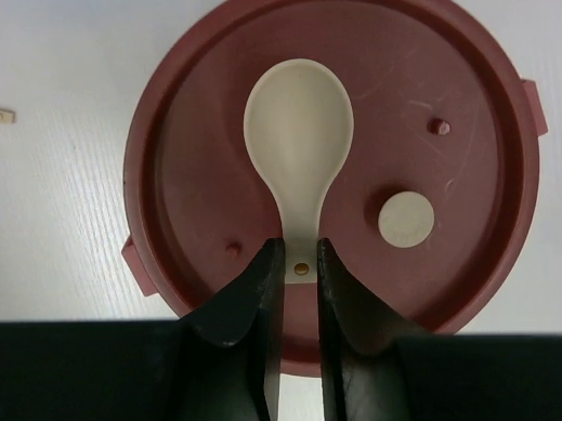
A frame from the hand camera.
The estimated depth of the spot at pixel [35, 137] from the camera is 0.30 metres.
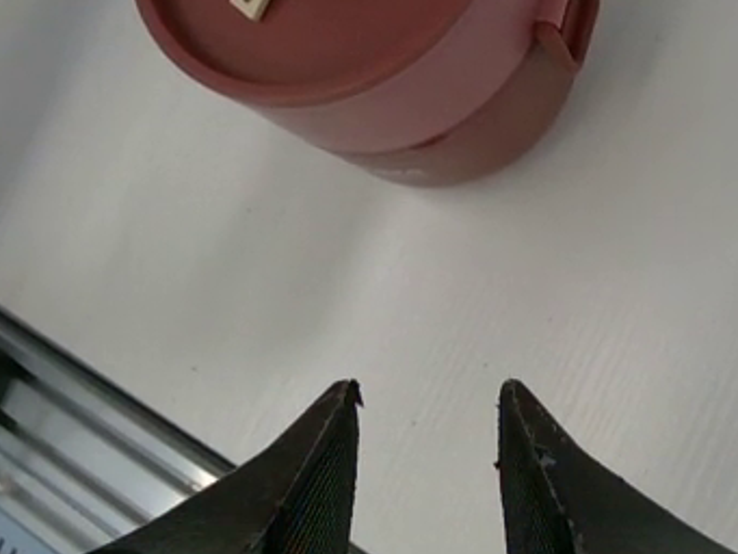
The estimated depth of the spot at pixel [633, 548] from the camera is 0.08 metres.
